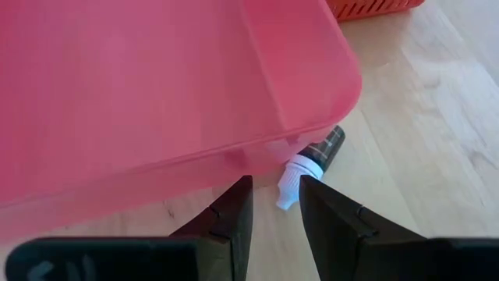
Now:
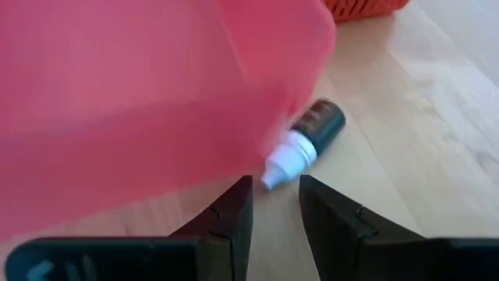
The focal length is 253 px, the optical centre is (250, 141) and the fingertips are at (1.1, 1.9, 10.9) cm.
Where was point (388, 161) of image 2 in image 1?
[391, 158]
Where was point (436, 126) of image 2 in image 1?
[437, 126]
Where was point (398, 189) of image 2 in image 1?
[398, 184]
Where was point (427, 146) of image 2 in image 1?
[427, 145]
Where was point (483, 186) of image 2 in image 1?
[472, 182]
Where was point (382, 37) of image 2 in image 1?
[397, 34]
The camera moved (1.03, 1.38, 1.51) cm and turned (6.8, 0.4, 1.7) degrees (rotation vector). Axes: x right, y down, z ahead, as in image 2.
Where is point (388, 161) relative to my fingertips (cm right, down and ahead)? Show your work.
In image 1: (391, 158)
Lens distortion: small
With the camera's turn undone = (391, 158) rotated by (-6.8, -0.4, -1.7) degrees = (392, 184)
Disparity in y = 184 − 161 = 23 px
Pixels from centre = 184 − 141 = 43 px
Depth = (focal length × move down − pixels from centre × move ahead) / disparity = (253 × 1.38 − 43 × 1.51) / 23 = (349.14 − 64.93) / 23 = 284.21 / 23 = 12.4 cm
Right of the camera = (x − centre x) × depth / focal length = (388 − 250) × 12.4 / 253 = 6.8 cm
Down from the camera = (y − centre y) × depth / focal length = (161 − 141) × 12.4 / 253 = 1.0 cm
From the fingertips = (right, down, depth) − fingertips = (6.8, 1.0, 12.4) − (1.1, 1.9, 10.9) = (5.7, -0.9, 1.5) cm
Between the fingers? no
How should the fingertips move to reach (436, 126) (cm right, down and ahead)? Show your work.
In image 1: (437, 126)
Lens distortion: small
With the camera's turn undone = (437, 126) rotated by (-6.8, -0.4, -1.7) degrees = (434, 151)
Disparity in y = 151 − 126 = 25 px
Pixels from centre = 151 − 141 = 10 px
Depth = (focal length × move down − pixels from centre × move ahead) / disparity = (253 × 1.38 − 10 × 1.51) / 25 = (349.14 − 15.1) / 25 = 334.04 / 25 = 13.4 cm
Right of the camera ≈ 10.0 cm
Down from the camera ≈ -0.9 cm
From the fingertips = (right, down, depth) − fingertips = (10.0, -0.9, 13.4) − (1.1, 1.9, 10.9) = (8.9, -2.8, 2.5) cm
Between the fingers? no
